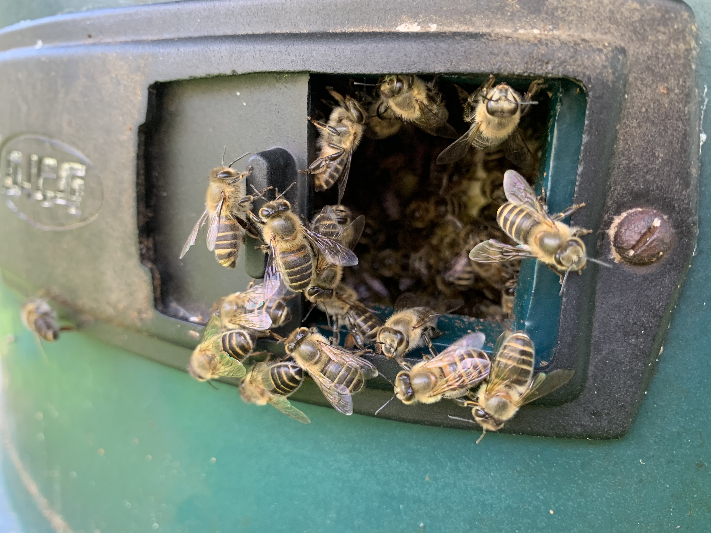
distance from camera to the honey bee at <535, 232>: 7.4 centimetres.
sensor-to-metal screw at <642, 236> distance: 7.0 centimetres.
depth order the surface at <362, 281> vs the surface at <428, 93> - farther: The surface at <362, 281>.
camera-to-surface at <113, 236> distance: 8.9 centimetres.
the surface at <171, 350> depth (from camera): 8.8 centimetres.
